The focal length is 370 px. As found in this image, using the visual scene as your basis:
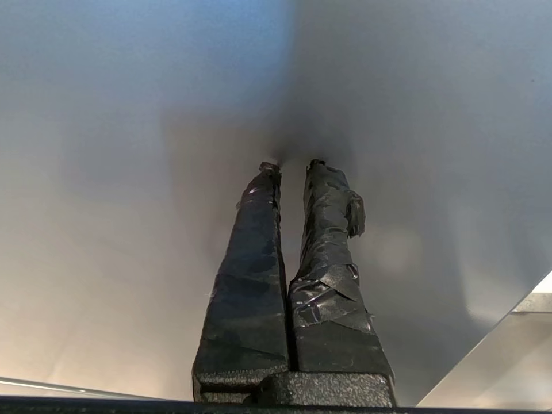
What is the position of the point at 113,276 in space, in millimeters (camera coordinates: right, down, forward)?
(-83, 36, 184)

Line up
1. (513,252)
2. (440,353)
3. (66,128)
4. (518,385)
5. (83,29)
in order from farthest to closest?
1. (518,385)
2. (440,353)
3. (513,252)
4. (66,128)
5. (83,29)

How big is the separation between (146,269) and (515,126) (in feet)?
0.514

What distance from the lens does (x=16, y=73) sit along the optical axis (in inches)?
4.27

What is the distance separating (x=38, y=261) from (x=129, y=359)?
4.62 inches

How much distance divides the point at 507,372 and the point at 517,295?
0.460 meters

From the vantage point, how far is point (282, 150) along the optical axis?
0.127m

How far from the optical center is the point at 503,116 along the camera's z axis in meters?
0.116

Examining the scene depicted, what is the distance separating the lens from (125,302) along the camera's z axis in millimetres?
202

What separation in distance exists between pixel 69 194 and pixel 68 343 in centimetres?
15.6

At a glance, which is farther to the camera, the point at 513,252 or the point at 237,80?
the point at 513,252

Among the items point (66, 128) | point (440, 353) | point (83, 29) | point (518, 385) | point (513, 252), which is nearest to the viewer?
point (83, 29)

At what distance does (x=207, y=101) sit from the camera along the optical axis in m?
0.114

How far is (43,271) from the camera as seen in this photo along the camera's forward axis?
18.3 centimetres

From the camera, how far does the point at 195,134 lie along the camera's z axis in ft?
0.402

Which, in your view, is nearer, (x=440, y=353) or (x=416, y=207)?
(x=416, y=207)

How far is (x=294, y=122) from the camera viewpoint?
0.391 ft

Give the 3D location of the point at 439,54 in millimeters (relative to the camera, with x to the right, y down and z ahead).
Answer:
(43, -40, 104)

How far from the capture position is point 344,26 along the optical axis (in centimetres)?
9.9

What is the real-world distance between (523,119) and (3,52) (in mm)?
155

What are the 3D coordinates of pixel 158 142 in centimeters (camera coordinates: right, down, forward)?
(-4.0, -2.2, 12.5)

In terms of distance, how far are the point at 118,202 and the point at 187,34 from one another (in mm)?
75

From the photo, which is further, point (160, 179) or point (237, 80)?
point (160, 179)
